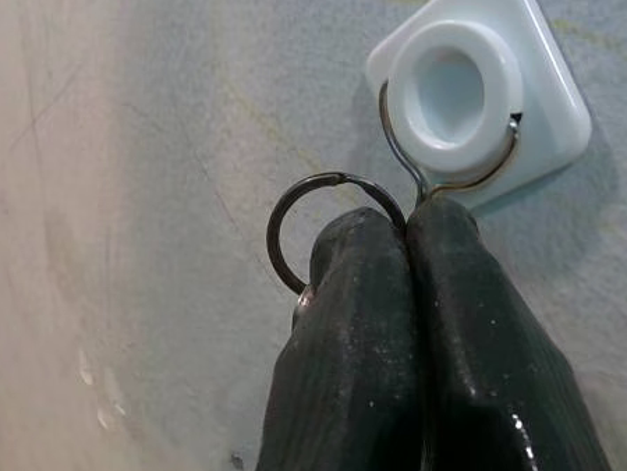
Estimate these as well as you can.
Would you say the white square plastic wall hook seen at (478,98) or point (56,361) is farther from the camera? point (56,361)
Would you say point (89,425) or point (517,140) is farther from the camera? point (89,425)
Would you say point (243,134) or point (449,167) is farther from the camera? point (243,134)
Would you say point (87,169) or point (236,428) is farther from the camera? point (87,169)
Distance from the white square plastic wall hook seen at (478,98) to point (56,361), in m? about 0.317m
